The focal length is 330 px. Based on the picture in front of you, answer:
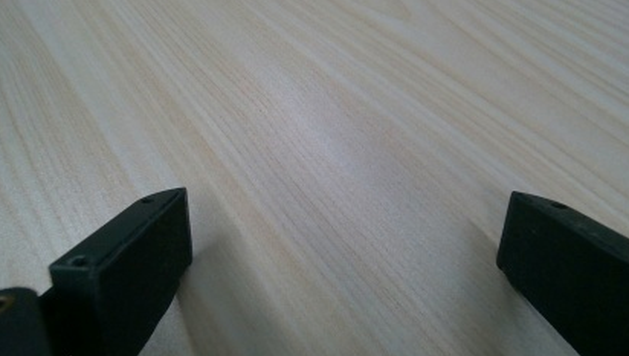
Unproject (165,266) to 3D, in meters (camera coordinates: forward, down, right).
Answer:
(0.074, 0.020, -0.033)

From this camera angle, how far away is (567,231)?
2.54 inches

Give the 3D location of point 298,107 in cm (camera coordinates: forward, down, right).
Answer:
(12.5, -2.6, -0.6)

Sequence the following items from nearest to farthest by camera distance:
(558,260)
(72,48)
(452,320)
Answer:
(558,260) < (452,320) < (72,48)

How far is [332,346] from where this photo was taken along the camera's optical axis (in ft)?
0.289

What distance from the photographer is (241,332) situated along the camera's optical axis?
0.294 ft

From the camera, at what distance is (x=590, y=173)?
113 mm

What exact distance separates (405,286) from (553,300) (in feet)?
0.118

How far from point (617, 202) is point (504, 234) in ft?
0.181

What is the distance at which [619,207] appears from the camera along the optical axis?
107 mm

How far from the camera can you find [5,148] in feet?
0.382

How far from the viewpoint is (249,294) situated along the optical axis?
94 millimetres

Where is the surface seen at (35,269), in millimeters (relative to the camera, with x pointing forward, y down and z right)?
(97, 27, -83)

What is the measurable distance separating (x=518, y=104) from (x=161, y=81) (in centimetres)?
13.9

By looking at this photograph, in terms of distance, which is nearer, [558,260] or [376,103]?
[558,260]

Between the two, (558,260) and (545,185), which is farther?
(545,185)

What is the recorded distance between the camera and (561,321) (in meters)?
0.067

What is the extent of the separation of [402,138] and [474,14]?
79mm

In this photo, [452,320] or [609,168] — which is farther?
[609,168]

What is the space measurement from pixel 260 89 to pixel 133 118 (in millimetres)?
48

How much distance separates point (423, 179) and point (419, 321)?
0.146ft

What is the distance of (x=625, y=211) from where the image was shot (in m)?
0.106

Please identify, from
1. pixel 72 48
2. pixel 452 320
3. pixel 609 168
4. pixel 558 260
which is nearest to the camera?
pixel 558 260
